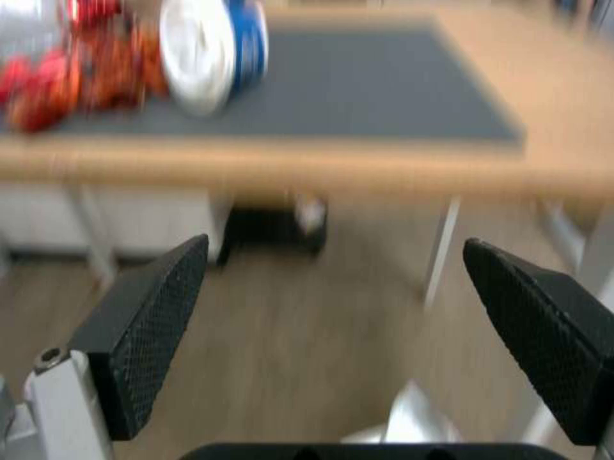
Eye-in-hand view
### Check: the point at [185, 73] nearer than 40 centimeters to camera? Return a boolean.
true

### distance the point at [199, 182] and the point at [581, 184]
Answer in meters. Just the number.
0.287

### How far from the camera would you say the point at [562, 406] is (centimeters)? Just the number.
7.7

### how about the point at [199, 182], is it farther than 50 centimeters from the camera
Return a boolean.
false

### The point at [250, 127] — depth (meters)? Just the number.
0.300

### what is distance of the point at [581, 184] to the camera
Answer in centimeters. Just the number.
22.0

